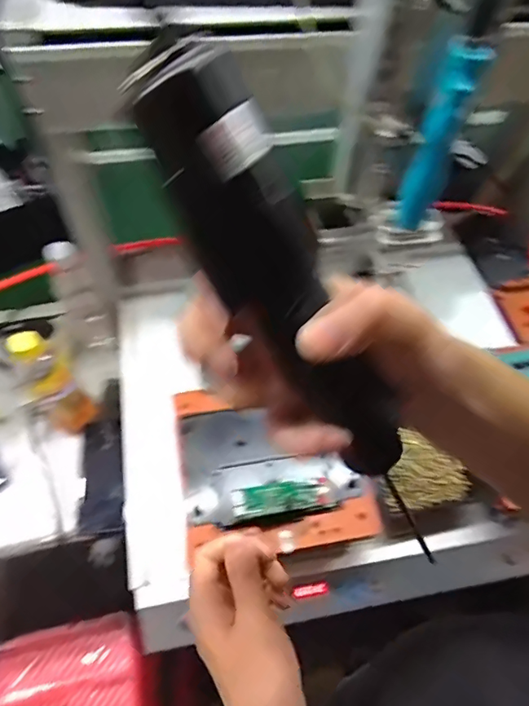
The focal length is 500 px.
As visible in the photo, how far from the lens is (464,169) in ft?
2.922

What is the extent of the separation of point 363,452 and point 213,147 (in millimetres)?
162

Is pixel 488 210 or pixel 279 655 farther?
pixel 488 210

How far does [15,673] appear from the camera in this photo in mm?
857

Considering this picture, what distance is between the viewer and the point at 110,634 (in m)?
0.887

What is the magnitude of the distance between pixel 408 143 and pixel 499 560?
466mm

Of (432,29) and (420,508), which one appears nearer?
(432,29)

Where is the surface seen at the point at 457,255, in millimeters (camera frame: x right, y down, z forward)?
(300, -151, 777)

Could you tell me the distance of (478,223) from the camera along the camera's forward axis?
799 millimetres

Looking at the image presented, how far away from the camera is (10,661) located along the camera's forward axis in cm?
86.2

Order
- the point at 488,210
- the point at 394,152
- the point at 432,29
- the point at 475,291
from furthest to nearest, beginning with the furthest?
the point at 488,210 → the point at 475,291 → the point at 394,152 → the point at 432,29

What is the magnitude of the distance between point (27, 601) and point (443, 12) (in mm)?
1691

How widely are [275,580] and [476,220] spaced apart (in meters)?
0.660

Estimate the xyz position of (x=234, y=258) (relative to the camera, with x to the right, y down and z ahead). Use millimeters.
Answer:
(-11, -34, 179)

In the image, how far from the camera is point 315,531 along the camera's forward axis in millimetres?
512

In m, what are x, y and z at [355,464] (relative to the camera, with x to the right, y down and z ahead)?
(0.047, 0.057, 0.254)

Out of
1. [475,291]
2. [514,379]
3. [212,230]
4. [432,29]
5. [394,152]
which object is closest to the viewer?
[212,230]

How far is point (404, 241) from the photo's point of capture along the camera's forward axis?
51.0 centimetres

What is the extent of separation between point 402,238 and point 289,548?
328mm

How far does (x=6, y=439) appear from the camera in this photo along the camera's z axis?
0.789 metres

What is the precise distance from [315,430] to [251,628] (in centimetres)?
17.1

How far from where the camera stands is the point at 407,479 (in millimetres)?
559

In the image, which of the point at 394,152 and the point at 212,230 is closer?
the point at 212,230
